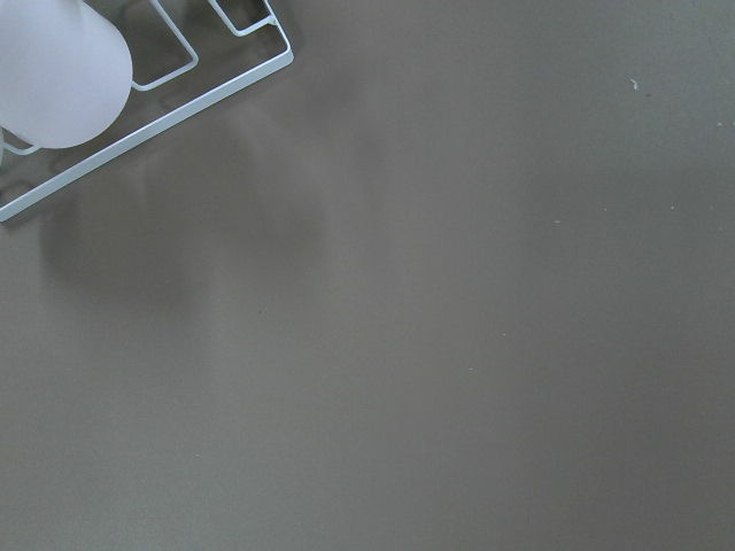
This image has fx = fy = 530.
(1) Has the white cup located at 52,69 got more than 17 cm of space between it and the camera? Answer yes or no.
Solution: Yes
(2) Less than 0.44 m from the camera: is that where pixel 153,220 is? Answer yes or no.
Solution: Yes
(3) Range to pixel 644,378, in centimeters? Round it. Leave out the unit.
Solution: 34
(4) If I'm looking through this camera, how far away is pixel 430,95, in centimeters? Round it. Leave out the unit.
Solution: 35
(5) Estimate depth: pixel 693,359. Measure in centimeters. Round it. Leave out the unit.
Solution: 34
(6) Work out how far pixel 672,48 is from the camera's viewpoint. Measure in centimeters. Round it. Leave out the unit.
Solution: 35
